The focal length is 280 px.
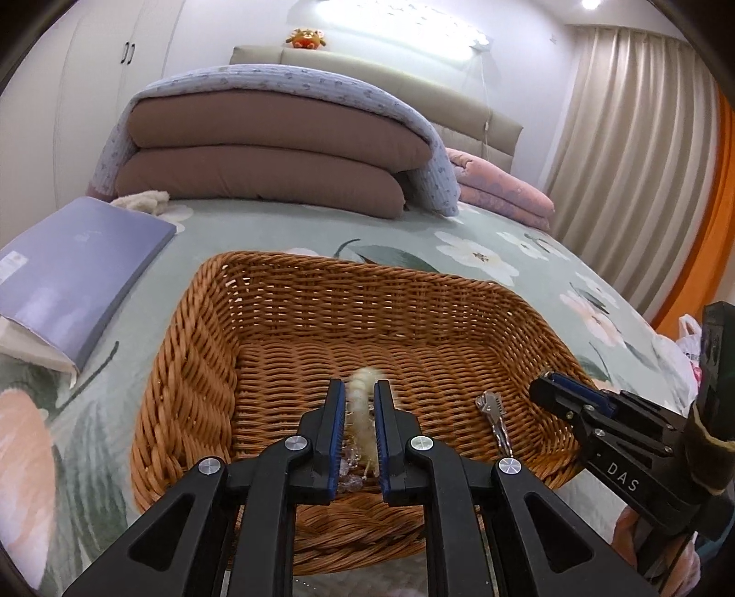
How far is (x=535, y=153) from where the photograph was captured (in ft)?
5.471

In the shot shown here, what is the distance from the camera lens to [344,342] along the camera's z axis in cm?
22.2

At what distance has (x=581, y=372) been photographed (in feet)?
0.583

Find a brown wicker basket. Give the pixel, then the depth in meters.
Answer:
(198, 367), 0.123 meters

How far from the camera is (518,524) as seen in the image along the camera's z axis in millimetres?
40

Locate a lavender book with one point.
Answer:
(69,271)

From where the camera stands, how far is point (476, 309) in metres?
0.256

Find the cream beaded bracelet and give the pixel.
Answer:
[361, 404]

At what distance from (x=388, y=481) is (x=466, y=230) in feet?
2.378

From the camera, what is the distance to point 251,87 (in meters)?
0.359

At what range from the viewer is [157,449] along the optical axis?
0.238 feet

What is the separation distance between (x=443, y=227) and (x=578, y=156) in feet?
6.061

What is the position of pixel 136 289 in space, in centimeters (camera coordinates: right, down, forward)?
(-22.9, -2.6, 22.0)

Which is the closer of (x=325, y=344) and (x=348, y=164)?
(x=325, y=344)

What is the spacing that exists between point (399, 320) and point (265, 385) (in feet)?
0.396

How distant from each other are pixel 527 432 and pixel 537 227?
1.427 meters

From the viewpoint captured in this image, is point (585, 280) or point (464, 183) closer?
point (585, 280)

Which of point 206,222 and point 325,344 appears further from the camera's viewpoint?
point 206,222

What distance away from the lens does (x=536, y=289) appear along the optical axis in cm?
48.7

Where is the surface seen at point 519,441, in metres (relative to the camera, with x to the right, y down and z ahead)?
(0.121, 0.098, 0.178)
